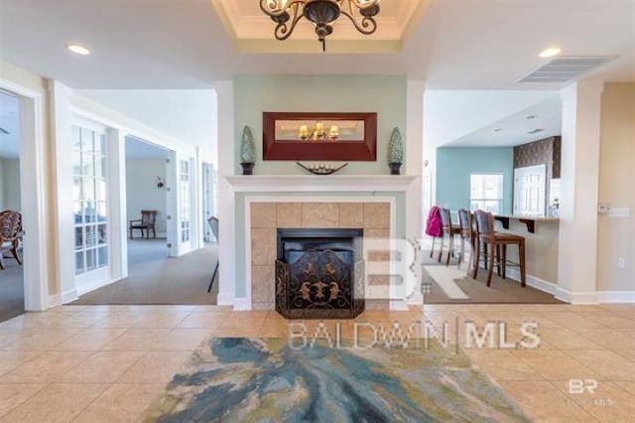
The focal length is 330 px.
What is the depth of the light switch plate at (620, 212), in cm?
380.3
